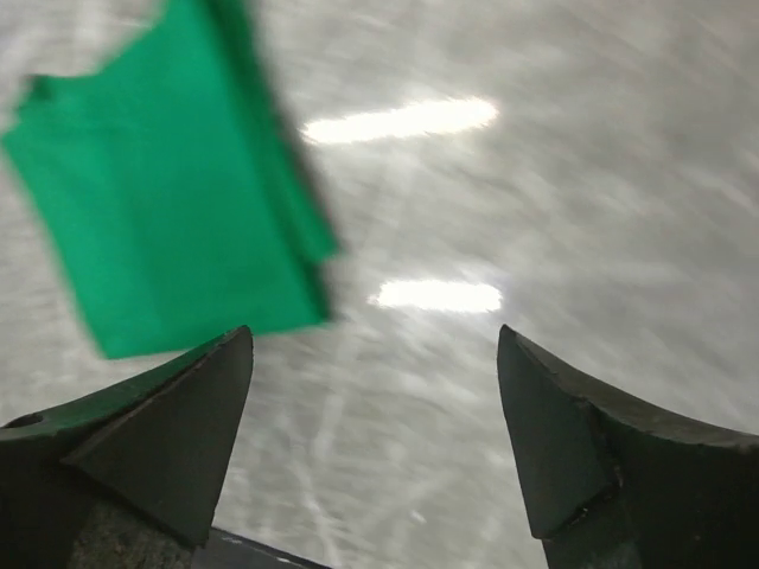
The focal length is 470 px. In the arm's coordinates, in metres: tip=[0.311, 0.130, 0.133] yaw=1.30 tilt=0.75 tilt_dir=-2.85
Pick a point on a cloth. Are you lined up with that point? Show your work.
Cloth: at (154, 162)
Where the gripper would land if lowered vertically: (480, 265)
Error right in the image ≈ -0.222 m
Error up in the image ≈ 0.055 m
Image right, in the arm's axes = (cos(yaw), sin(yaw)) = (cos(1.30), sin(1.30)) = (0.267, 0.964)
Image up, in the arm's axes = (-sin(yaw), cos(yaw)) = (-0.964, 0.267)
Move = error right × image right + error up × image up = -0.222 × (0.267, 0.964) + 0.055 × (-0.964, 0.267) = (-0.112, -0.199) m
Goal = tip + move = (0.311, 0.130) + (-0.112, -0.199) = (0.199, -0.069) m
Length of the move = √((-0.112)² + (-0.199)²) = 0.228 m
Lined up (within 0.02 m)? 0.228 ≥ 0.02, so no
